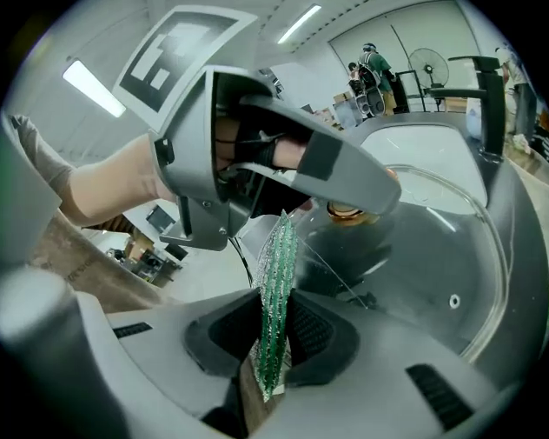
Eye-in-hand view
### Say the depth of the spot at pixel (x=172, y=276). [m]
Roughly 2.399 meters from the viewpoint.

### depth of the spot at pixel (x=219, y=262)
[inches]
The spot at pixel (x=219, y=262) sits about 71.9 inches away.

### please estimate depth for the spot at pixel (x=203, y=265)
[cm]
Maybe 200.3 centimeters.

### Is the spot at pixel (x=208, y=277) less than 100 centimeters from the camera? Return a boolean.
false

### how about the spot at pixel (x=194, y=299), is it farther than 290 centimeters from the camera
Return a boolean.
false

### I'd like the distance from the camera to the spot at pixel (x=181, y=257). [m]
Estimated at 2.303 meters.

